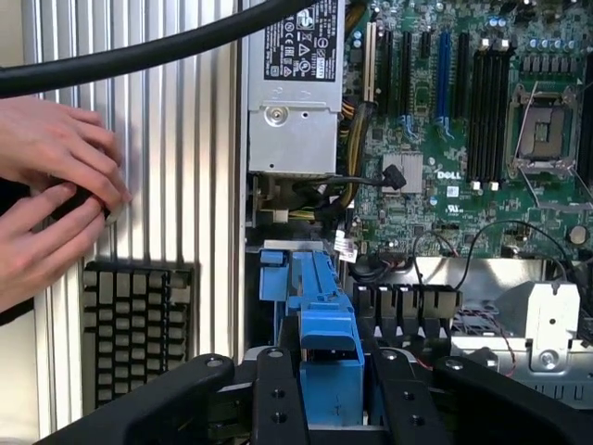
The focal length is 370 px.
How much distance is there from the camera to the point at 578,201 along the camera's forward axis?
0.41 metres

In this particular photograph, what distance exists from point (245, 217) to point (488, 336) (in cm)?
26.1

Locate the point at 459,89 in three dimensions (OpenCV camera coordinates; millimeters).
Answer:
(177, -149, 394)

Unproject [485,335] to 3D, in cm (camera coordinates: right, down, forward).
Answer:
(18.2, 10.5, 34.8)

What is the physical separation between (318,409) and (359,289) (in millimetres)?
244

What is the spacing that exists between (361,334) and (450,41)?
1.266ft

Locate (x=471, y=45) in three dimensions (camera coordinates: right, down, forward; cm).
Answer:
(19.1, -19.8, 39.5)

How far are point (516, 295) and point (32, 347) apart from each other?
672mm

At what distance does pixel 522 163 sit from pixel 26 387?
2.502ft

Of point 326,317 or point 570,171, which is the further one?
point 570,171

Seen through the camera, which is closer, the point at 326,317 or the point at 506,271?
the point at 326,317

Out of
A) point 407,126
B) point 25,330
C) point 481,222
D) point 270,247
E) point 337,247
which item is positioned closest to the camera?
point 270,247

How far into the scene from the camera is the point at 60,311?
446 mm

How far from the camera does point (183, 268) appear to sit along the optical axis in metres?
0.44

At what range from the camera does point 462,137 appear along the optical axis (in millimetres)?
407

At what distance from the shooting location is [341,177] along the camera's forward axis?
32.5 cm

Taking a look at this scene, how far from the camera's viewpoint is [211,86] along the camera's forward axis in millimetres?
420

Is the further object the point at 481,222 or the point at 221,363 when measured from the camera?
the point at 481,222

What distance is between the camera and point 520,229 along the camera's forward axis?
41.3 cm

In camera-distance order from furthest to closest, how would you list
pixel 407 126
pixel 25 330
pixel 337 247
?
pixel 25 330
pixel 407 126
pixel 337 247

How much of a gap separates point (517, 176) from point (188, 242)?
388mm

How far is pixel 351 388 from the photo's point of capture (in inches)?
4.36

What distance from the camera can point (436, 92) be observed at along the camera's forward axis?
39.9 cm
